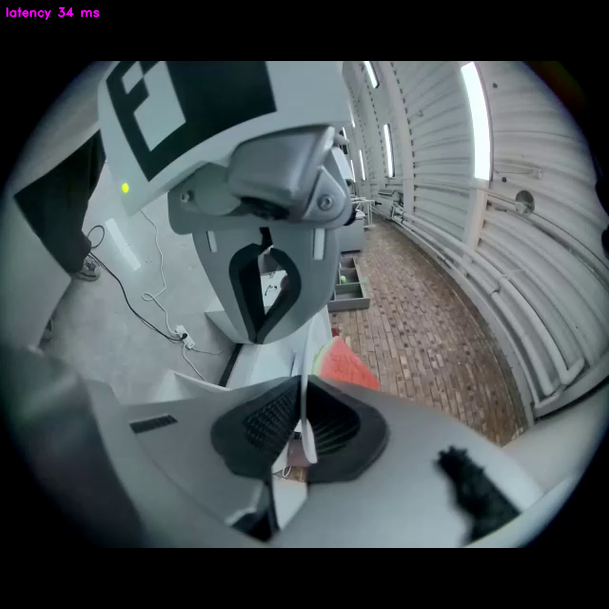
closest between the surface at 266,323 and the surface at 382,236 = surface at 266,323
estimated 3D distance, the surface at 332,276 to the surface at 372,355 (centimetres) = 105.6
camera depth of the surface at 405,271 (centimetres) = 157.7
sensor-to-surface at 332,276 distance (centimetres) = 8.9
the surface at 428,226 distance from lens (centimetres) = 157.7
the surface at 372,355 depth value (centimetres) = 95.1
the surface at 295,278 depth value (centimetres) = 9.4
